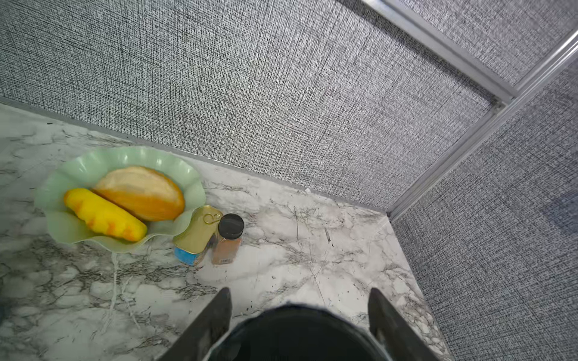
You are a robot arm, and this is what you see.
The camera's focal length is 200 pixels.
the black lid at pixel (x=231, y=224) span across - 0.042 m
distance from camera to the green plate - 0.355 m
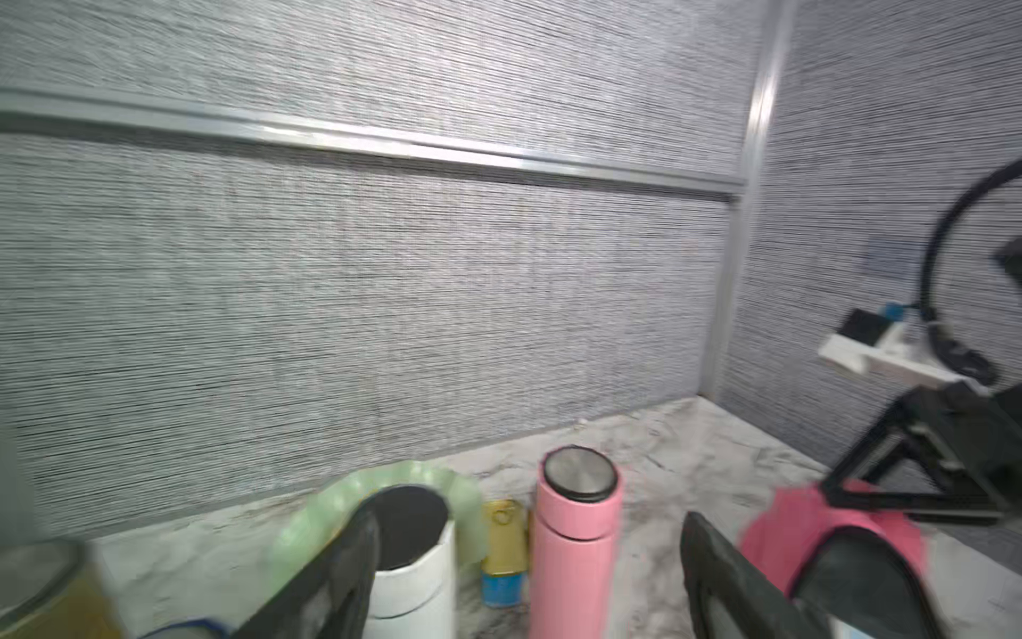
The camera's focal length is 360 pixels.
the lid at pixel (x=580, y=473) span across - 0.052 m
distance from camera to the pink cloth at pixel (x=785, y=533) - 0.261 m
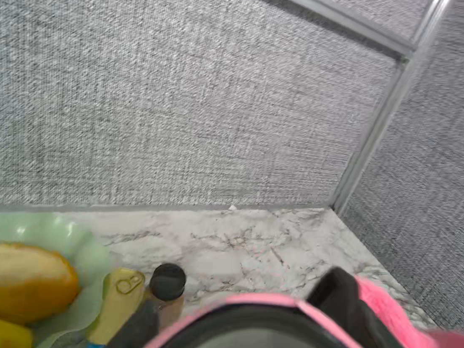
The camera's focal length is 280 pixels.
the dark lid at pixel (x=168, y=280) span across - 0.041 m
distance from camera to the dark lid at pixel (x=168, y=280) - 0.344 m
